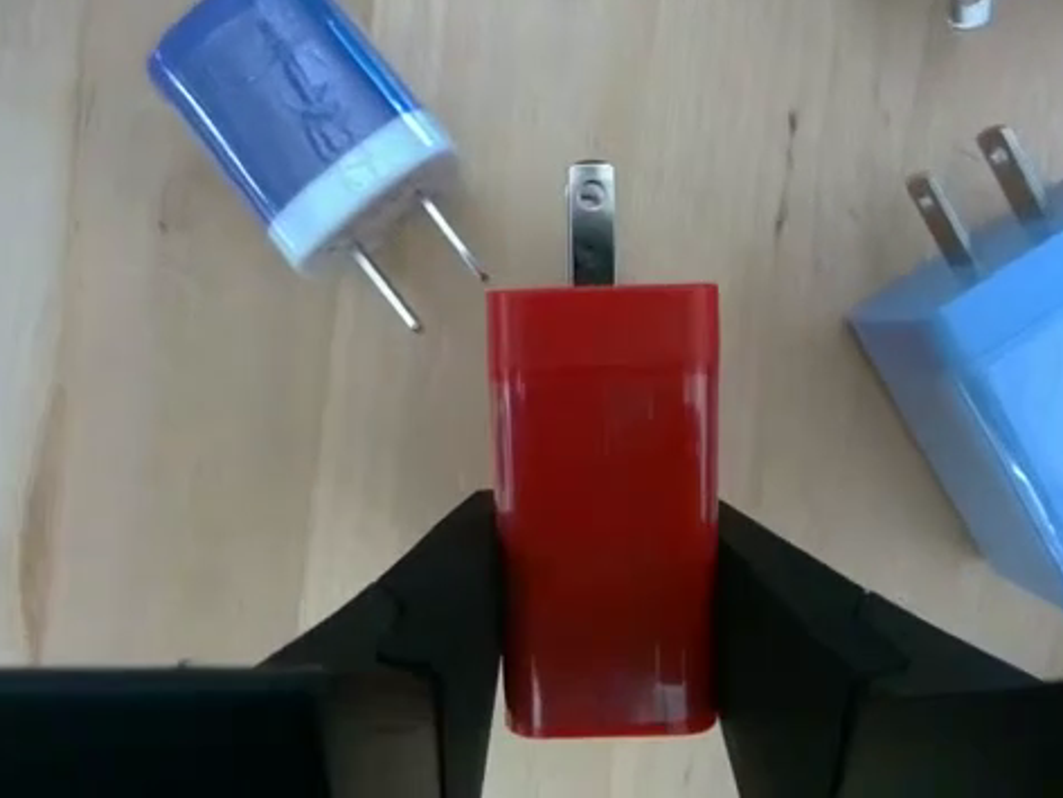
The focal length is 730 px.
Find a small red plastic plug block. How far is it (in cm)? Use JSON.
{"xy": [600, 494], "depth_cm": 8.3}
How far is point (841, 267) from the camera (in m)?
0.125
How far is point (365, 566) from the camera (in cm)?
13.0
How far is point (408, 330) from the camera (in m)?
0.125
